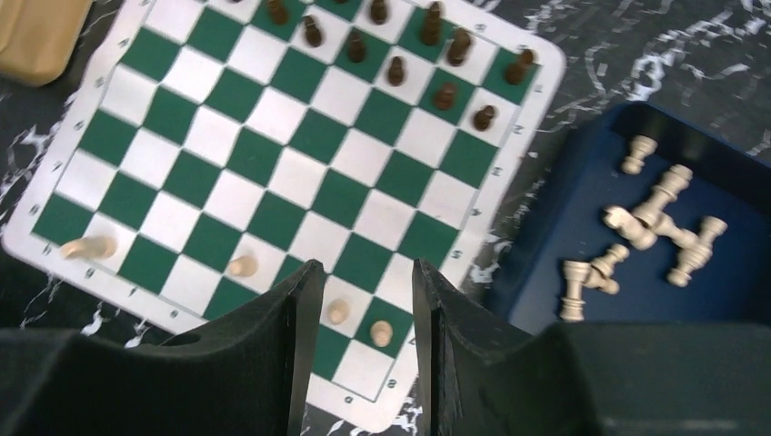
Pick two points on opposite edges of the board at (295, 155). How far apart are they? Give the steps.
Physical size ≈ 33.6 cm
Edge pixels: (94, 55), (479, 247)
Size in pixels = √((479 - 94)² + (247 - 55)²) = 430 px
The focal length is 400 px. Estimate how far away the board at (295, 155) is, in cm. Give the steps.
Distance from the camera = focal length · physical size / size in pixels = 400 · 33.6 / 430 = 31.3 cm
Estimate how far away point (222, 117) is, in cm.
30.5
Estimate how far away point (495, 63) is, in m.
0.31
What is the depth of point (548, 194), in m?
0.29
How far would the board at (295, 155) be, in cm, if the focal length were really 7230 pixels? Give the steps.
Distance from the camera = focal length · physical size / size in pixels = 7230 · 33.6 / 430 = 564.9 cm
